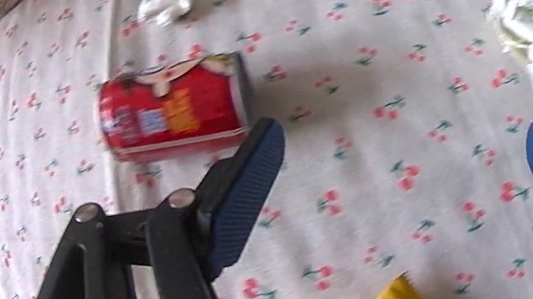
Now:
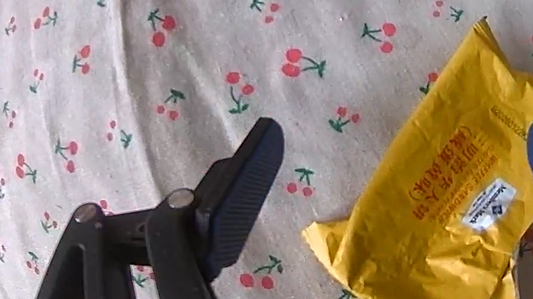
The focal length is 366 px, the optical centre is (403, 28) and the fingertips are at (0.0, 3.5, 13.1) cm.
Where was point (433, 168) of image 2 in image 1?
out of view
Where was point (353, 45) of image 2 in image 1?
[296, 281]
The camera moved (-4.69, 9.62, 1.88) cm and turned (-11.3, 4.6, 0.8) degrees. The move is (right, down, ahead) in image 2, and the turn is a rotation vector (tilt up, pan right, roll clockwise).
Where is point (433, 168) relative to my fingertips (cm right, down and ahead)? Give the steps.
Match in image 1: out of view, so can't triangulate
Estimated depth ≈ 12.5 cm
Right of the camera ≈ 1.1 cm
Down from the camera ≈ 5.1 cm
Offset = (right, down, depth) - fingertips = (1.1, 5.1, 12.5) - (0.0, 3.5, 13.1) = (1.1, 1.6, -0.6) cm
Would closing now pinch that exact spot? maybe
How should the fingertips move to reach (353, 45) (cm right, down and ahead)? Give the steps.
Match in image 1: (296, 281)
Lens distortion: too large to triangulate
Estimated depth ≈ 15.3 cm
Right of the camera = (x - centre x) · depth / focal length = (353 - 403) · 15.3 / 366 = -2.1 cm
Down from the camera = (y - centre y) · depth / focal length = (45 - 28) · 15.3 / 366 = 0.7 cm
Offset = (right, down, depth) - fingertips = (-2.1, 0.7, 15.3) - (0.0, 3.5, 13.1) = (-2.1, -2.8, 2.2) cm
Would closing now pinch that exact spot? no
